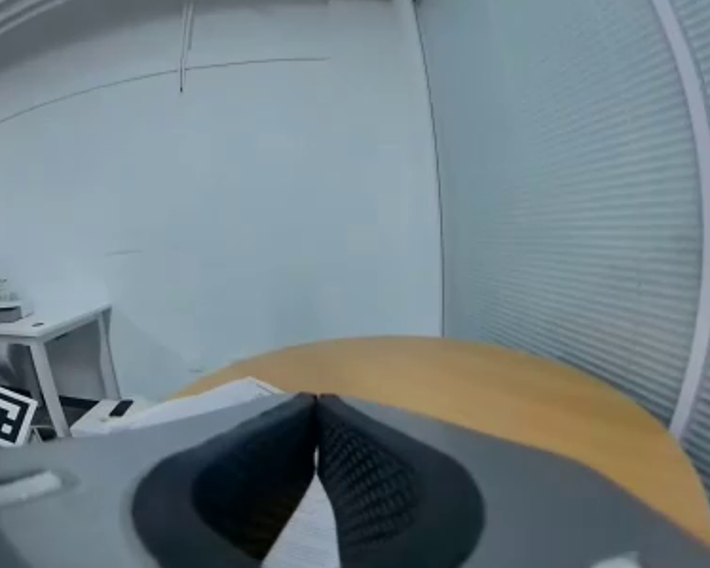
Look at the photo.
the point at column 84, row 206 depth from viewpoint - 1.3 metres
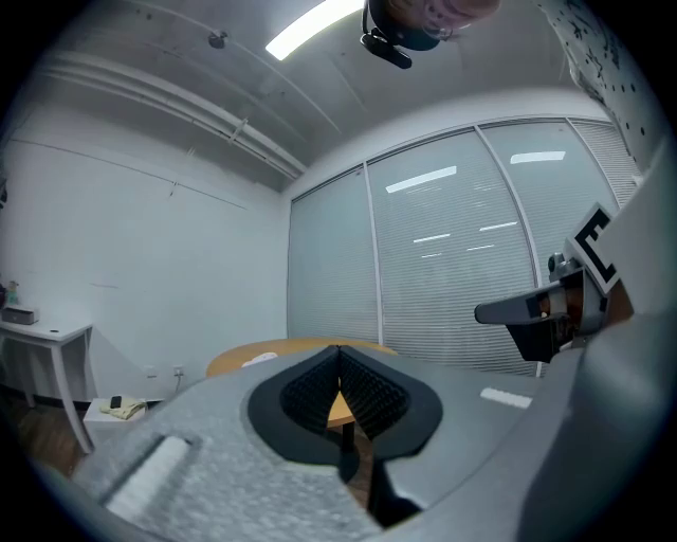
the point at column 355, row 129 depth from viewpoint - 1.6 metres
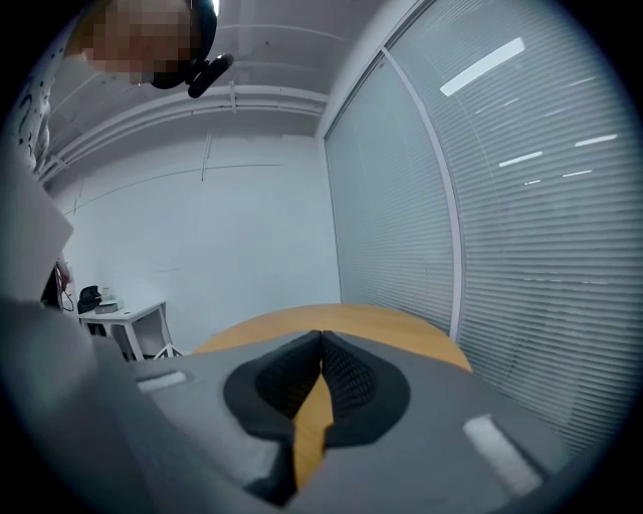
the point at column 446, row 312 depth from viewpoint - 0.5 metres
